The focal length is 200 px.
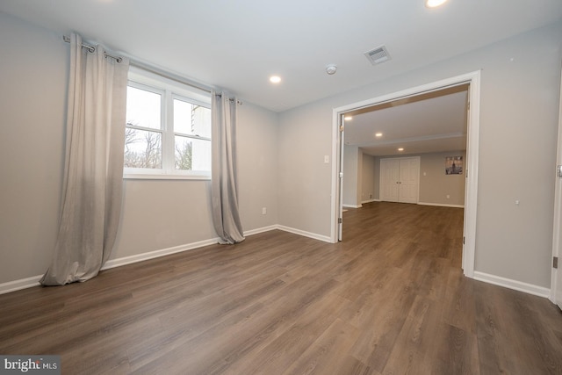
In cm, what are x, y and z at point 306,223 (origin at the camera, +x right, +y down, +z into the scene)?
(48, 67, 366)

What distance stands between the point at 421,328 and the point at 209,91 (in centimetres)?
362

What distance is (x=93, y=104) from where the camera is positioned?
81.2 inches

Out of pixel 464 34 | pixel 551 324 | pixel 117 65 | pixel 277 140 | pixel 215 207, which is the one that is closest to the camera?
pixel 551 324

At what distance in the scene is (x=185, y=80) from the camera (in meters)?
2.80

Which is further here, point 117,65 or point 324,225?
point 324,225

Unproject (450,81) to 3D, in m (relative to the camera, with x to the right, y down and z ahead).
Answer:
(1.89, -1.19, 2.21)

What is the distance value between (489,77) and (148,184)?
4018mm

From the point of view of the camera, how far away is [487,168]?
2.02 meters

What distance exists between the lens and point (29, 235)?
1.86 m

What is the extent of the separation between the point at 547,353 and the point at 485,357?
1.33ft

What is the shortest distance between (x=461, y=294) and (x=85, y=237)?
3.72 m

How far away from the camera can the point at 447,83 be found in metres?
2.22

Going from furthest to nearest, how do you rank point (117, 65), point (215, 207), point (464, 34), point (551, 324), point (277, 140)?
point (277, 140)
point (215, 207)
point (117, 65)
point (464, 34)
point (551, 324)

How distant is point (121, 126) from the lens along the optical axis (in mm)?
2242

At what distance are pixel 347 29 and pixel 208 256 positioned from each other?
3038 millimetres

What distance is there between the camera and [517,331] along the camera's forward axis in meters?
1.36

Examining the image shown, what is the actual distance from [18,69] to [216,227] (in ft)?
8.39

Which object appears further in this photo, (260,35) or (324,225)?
(324,225)

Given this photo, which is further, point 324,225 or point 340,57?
point 324,225

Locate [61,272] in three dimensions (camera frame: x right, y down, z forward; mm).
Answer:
(-2124, 826, 1907)

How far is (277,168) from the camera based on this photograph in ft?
13.6

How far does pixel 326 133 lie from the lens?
3346mm
